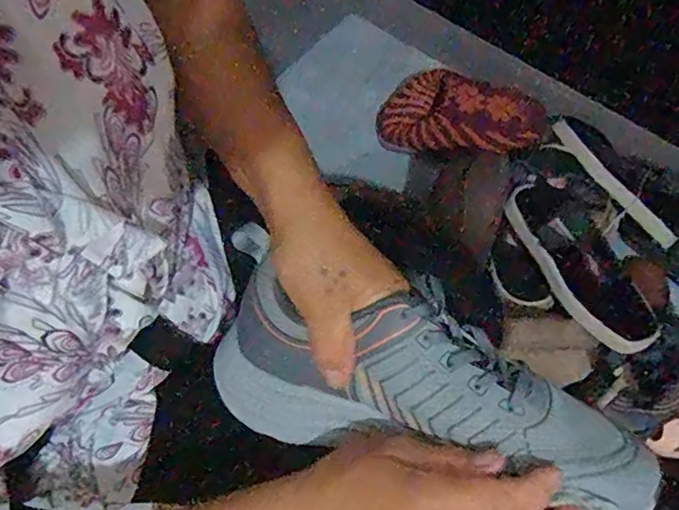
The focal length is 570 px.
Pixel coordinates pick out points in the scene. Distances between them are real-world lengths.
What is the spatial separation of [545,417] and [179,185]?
0.824 ft

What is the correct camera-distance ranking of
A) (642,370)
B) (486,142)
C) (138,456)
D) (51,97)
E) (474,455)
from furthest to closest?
1. (486,142)
2. (642,370)
3. (138,456)
4. (474,455)
5. (51,97)

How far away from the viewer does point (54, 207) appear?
0.265m

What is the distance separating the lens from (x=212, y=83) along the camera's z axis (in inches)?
13.06

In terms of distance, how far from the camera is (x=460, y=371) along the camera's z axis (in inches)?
12.67

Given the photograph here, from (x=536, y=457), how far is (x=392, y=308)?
0.112 meters

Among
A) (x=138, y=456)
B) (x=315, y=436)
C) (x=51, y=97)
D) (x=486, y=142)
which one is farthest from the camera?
(x=486, y=142)

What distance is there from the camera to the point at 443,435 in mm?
318

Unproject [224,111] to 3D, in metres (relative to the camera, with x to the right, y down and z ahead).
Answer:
(-0.067, -0.083, 0.331)

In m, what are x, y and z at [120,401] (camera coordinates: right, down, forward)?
(-0.155, 0.104, 0.403)

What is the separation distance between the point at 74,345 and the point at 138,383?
0.118m

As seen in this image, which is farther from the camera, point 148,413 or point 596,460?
point 148,413

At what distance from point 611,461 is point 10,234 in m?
0.325

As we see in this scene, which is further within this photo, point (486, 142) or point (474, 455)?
point (486, 142)

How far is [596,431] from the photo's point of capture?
1.061 ft

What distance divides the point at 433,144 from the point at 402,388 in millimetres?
537

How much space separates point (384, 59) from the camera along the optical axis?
0.830m

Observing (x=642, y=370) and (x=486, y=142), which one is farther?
(x=486, y=142)

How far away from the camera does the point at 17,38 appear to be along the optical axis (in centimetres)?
24.0

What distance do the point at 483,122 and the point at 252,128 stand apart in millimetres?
499

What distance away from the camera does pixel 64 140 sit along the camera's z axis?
271mm

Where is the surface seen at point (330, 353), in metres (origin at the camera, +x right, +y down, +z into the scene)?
(-0.005, 0.055, 0.320)

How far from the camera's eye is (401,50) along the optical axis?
828 millimetres
